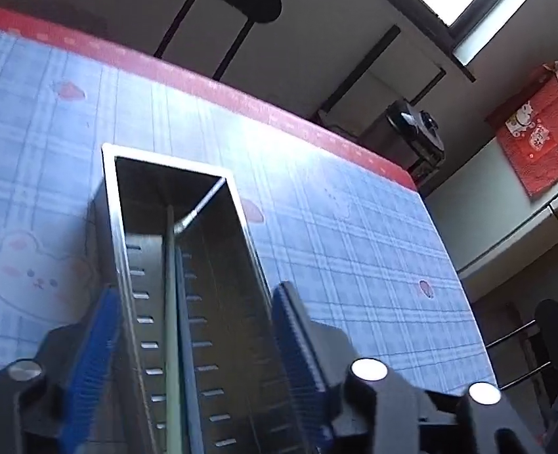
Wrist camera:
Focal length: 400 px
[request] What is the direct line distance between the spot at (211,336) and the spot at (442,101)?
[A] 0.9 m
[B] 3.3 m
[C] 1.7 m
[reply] C
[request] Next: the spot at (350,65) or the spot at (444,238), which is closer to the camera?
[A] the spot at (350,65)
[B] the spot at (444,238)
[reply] A
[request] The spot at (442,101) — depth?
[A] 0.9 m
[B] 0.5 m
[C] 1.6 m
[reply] C
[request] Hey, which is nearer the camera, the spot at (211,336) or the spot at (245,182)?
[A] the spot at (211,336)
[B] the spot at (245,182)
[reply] A
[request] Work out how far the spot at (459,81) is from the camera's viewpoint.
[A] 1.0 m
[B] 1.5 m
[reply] B
